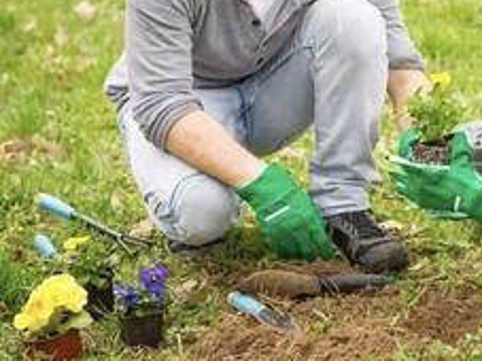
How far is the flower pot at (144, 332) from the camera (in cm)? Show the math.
Edges: (119, 329), (164, 329)
Real size across the line of sight ~ 9.9 cm
Size in pixels = 164 - 119 = 45 px
Focal length ~ 2820 px
Depth = focal length * real size / size in pixels = 2820 * 9.9 / 45 = 620.4 cm
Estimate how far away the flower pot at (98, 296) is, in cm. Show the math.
Edges: (98, 281), (98, 318)
Real size across the line of sight ~ 8.6 cm
Size in pixels = 318 - 281 = 37 px
Depth = focal length * real size / size in pixels = 2820 * 8.6 / 37 = 655.5 cm
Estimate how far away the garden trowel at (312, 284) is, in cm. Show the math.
Edges: (237, 281), (383, 286)
Real size across the line of sight ~ 35.4 cm
Size in pixels = sqrt((383 - 237)**2 + (286 - 281)**2) = 146 px
Depth = focal length * real size / size in pixels = 2820 * 35.4 / 146 = 683.8 cm
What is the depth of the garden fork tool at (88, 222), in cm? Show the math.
Edges: (35, 196), (147, 247)
Real size across the line of sight ~ 31.6 cm
Size in pixels = sqrt((147 - 35)**2 + (247 - 196)**2) = 123 px
Depth = focal length * real size / size in pixels = 2820 * 31.6 / 123 = 724.5 cm
